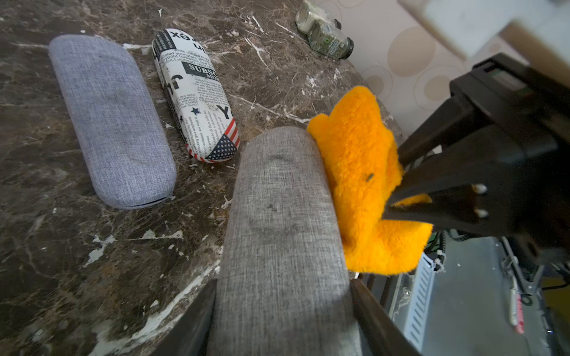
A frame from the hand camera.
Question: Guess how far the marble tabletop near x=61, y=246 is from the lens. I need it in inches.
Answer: The camera is 5.8 in from the marble tabletop near x=61, y=246.

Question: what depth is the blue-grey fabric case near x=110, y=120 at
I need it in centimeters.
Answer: 16.0 cm from the camera.

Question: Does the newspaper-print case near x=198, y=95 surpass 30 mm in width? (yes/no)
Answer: yes

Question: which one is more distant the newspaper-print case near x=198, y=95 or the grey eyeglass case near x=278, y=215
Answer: Probably the newspaper-print case.

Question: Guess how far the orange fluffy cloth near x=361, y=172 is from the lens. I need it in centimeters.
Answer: It's about 11.0 cm away.

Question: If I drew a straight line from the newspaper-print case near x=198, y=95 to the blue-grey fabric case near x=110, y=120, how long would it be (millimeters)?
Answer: 80 mm or so.

